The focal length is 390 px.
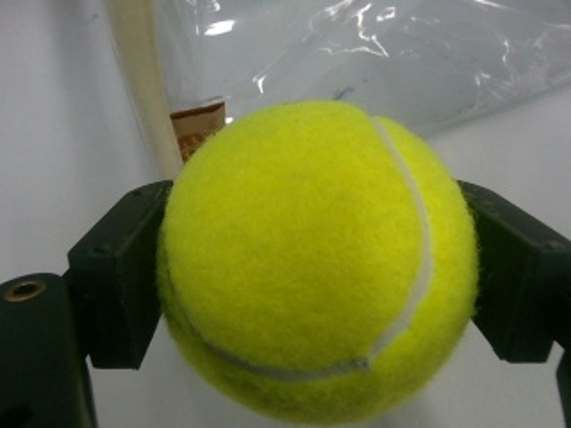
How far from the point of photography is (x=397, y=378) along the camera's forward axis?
0.216ft

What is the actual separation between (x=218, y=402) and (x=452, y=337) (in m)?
0.095

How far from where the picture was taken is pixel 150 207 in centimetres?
8.8

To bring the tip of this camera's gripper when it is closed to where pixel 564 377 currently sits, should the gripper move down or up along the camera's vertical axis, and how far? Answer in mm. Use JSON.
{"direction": "down", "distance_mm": 23}

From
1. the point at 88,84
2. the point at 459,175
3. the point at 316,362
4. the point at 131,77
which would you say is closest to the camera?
the point at 316,362

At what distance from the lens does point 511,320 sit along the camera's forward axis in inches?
3.02

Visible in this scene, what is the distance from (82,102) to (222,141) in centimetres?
14.3

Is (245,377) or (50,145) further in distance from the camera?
(50,145)

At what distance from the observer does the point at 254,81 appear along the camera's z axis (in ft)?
0.607

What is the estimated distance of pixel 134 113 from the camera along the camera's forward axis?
183 millimetres

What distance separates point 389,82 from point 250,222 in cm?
14.0

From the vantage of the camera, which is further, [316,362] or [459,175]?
[459,175]

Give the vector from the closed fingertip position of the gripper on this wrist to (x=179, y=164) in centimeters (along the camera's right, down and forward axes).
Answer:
(-3.8, -2.1, 0.3)

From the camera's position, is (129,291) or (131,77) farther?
(131,77)

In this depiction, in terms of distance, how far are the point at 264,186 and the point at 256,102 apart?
11.9 cm

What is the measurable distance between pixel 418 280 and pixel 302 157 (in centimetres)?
3.0

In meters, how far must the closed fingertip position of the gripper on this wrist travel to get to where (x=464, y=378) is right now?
0.079

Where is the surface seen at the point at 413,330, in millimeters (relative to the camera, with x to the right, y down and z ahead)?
(21, 20, 66)

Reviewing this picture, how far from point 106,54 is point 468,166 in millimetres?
184

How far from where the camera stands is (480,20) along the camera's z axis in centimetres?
19.3

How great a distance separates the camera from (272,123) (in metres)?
0.079

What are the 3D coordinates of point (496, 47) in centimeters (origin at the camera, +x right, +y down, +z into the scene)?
(10.1, -8.0, 18.6)

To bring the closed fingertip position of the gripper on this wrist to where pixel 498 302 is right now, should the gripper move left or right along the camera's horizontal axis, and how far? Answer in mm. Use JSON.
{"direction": "right", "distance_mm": 38}

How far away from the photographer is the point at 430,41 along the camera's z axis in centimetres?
19.0

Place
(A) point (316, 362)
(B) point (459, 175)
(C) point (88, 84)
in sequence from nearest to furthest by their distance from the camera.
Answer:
(A) point (316, 362) < (B) point (459, 175) < (C) point (88, 84)

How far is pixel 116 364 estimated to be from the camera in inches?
2.94

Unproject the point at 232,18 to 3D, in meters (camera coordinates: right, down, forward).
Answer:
(-0.028, -0.103, 0.203)
